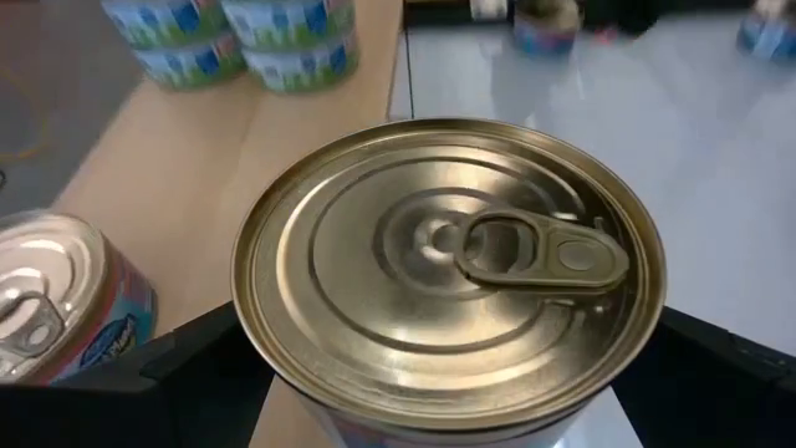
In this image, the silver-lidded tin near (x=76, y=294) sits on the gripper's left.
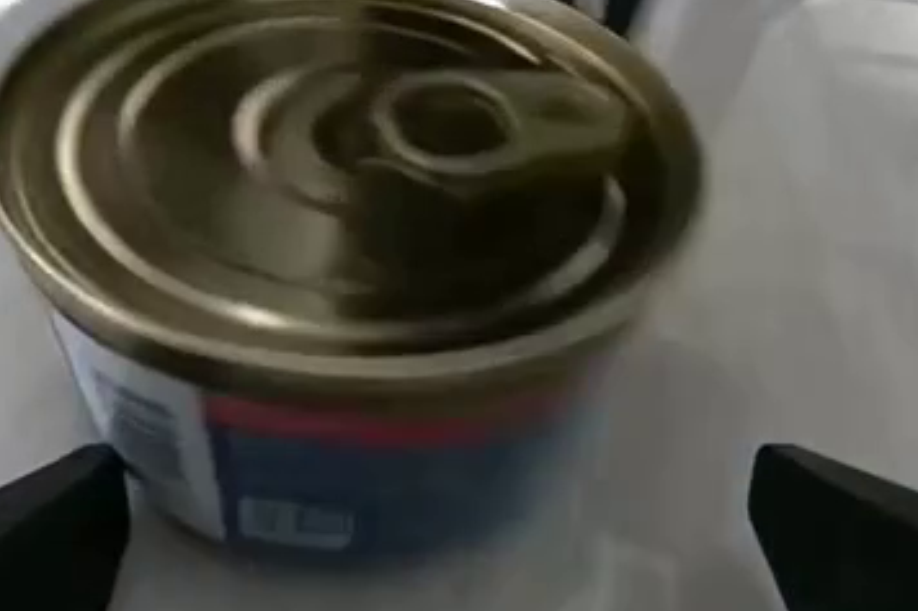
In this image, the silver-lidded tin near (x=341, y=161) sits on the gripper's left.
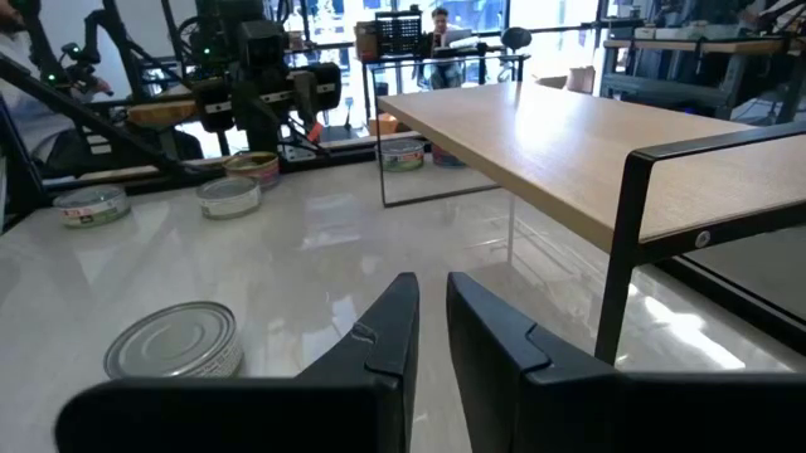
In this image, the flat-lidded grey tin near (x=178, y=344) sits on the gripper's left.
